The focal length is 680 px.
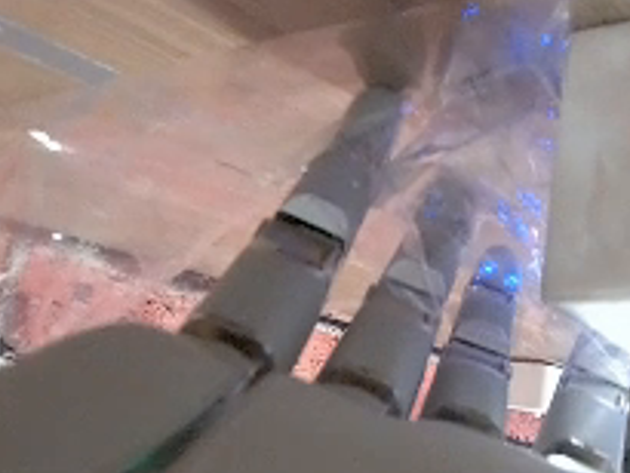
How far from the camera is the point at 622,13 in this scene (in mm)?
88

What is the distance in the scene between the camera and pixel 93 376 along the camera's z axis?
75mm

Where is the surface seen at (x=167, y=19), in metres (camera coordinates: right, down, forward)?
(-0.023, -0.034, 0.130)

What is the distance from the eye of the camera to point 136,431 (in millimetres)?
69

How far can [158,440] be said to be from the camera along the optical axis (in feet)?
0.224

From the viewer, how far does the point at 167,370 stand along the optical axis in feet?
0.253

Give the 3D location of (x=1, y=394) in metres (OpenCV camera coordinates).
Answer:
(-0.026, 0.013, 0.072)

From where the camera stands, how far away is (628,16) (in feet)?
0.289

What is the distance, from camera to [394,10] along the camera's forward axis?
0.351 feet

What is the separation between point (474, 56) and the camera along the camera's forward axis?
10.7 cm

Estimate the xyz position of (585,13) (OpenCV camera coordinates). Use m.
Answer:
(0.038, -0.029, 0.091)

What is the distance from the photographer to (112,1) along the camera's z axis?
5.11 inches
